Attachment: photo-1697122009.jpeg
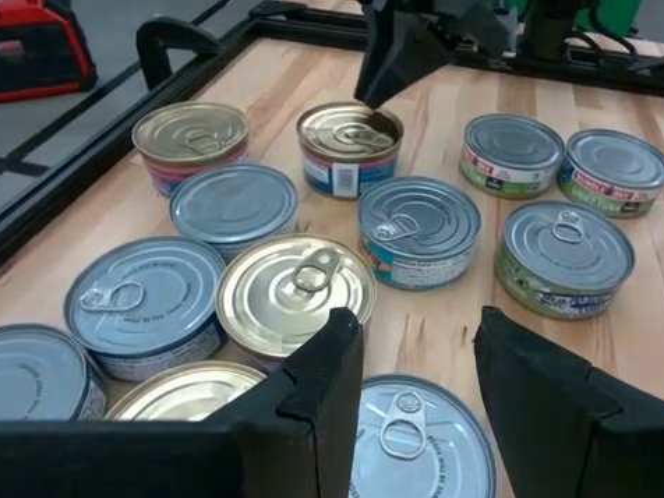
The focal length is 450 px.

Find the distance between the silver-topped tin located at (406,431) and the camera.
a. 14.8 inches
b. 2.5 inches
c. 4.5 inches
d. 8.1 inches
d
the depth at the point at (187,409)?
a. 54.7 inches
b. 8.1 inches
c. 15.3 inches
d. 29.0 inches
b
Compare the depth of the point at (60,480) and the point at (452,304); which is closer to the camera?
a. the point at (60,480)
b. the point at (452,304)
a
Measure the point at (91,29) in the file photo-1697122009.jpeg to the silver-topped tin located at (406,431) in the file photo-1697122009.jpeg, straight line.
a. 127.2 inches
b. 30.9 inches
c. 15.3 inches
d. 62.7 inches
a
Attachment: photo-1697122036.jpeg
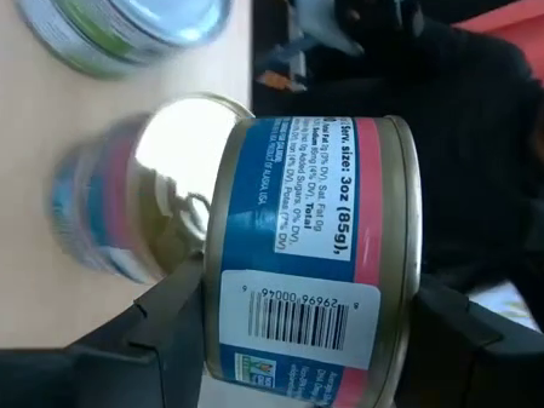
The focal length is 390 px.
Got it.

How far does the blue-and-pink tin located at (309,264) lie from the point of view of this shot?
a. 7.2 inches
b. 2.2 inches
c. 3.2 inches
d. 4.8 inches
c
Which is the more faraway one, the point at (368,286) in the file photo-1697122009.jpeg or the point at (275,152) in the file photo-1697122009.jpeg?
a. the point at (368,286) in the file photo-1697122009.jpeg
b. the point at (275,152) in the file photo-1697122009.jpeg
b
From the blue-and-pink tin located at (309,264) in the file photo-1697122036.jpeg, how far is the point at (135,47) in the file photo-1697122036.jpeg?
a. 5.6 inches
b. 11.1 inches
a
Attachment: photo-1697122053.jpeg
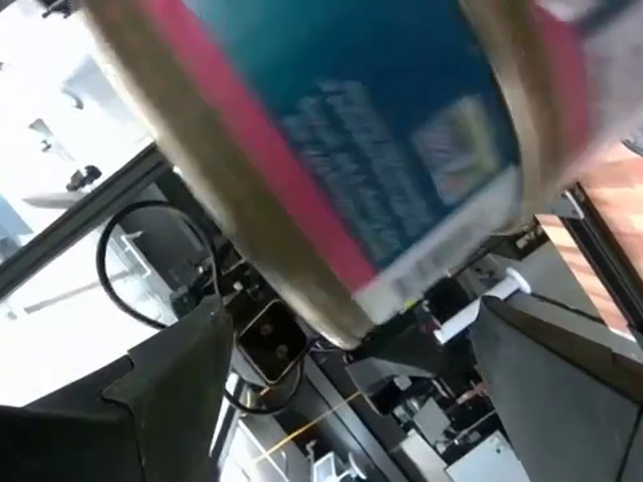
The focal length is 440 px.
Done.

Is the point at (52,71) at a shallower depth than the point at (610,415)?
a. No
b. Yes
a
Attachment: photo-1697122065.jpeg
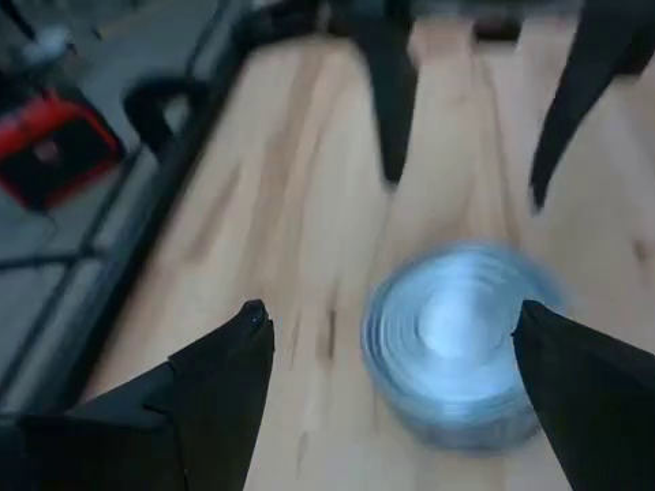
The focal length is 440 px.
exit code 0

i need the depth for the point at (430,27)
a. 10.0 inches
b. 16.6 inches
b
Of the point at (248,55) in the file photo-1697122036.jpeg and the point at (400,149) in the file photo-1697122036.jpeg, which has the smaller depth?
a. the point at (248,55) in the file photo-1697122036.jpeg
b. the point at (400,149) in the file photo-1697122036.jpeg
b
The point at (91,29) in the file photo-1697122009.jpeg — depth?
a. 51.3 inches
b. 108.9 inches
b
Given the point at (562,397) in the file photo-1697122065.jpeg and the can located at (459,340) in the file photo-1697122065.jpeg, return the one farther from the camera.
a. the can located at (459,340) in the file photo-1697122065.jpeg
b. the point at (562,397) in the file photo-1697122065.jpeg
a
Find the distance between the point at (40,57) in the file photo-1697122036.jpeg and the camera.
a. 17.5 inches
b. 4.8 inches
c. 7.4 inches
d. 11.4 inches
c
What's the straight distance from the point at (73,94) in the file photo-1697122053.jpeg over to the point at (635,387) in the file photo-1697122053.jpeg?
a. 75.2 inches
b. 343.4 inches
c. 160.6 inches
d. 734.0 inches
c
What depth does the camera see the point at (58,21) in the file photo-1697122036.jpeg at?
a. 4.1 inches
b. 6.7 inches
b
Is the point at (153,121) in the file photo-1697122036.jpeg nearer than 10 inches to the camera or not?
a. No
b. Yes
b
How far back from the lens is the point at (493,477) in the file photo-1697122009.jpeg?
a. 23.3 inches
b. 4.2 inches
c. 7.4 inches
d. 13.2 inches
c
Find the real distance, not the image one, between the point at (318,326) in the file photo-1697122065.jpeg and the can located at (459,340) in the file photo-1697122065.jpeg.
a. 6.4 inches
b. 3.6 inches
b
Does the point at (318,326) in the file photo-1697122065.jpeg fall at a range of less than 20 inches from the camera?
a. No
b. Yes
b
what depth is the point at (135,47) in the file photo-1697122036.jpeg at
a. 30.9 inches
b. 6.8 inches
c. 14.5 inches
b
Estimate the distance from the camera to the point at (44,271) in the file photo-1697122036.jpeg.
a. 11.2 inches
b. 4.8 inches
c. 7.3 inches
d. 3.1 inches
c
